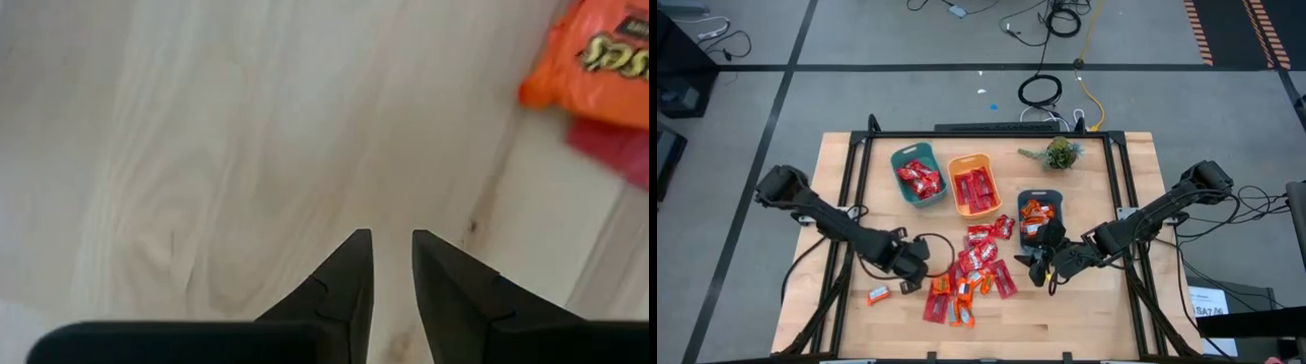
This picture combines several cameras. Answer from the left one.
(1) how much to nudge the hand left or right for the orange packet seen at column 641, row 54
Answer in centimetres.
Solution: 7.7 cm to the right
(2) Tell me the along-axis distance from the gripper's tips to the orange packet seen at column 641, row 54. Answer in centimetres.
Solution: around 2.3 cm
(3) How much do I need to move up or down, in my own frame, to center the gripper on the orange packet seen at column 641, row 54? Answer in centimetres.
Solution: 5.4 cm up
